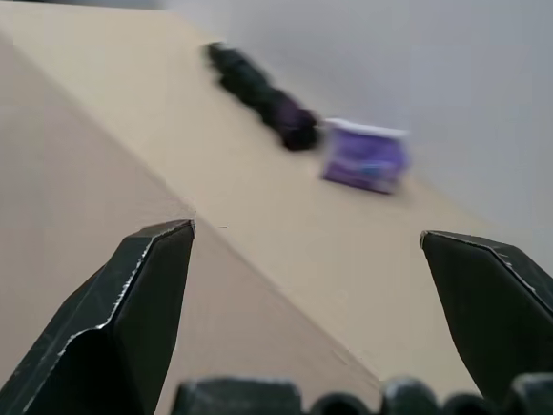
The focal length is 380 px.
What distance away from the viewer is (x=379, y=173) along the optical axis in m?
0.556

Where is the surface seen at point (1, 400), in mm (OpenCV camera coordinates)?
(-38, 27, 52)

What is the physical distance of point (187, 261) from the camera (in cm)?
9.9

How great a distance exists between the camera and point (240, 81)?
64.5 centimetres

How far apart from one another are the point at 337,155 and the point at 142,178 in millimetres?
272

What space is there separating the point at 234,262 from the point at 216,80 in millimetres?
440

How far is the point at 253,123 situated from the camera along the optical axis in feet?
2.076

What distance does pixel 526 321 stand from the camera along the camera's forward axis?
6.3 centimetres

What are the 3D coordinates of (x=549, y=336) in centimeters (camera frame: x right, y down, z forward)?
(4.4, 2.1, 5.9)

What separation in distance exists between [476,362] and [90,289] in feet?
0.250

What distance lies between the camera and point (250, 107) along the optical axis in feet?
2.089

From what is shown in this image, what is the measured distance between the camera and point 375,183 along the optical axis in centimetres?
55.5

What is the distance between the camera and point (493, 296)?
71mm

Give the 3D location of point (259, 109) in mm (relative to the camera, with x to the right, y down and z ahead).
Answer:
(-27, -161, 621)

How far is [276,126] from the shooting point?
0.595m

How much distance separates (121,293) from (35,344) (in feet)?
0.045
